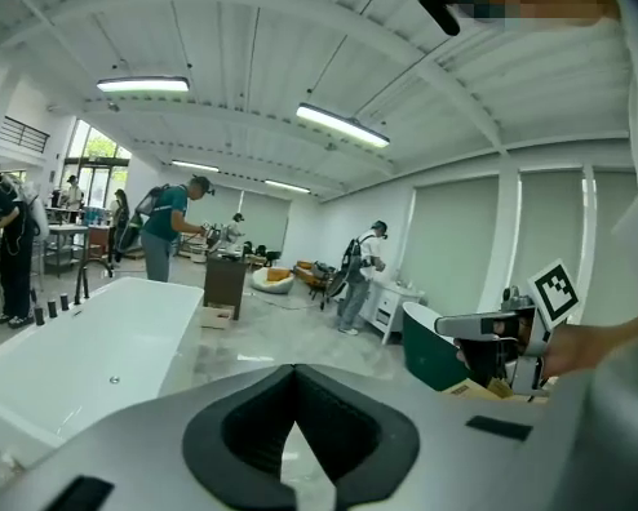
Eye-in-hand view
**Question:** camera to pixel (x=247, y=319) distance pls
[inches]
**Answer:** 94.8in.

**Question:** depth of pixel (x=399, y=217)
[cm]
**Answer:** 363.0cm.

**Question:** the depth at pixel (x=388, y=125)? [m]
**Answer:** 2.450m.

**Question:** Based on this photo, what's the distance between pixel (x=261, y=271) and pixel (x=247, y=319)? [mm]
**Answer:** 2055mm.

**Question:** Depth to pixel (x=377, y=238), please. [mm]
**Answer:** 2891mm.

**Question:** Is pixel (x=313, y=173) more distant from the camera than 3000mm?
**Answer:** Yep.

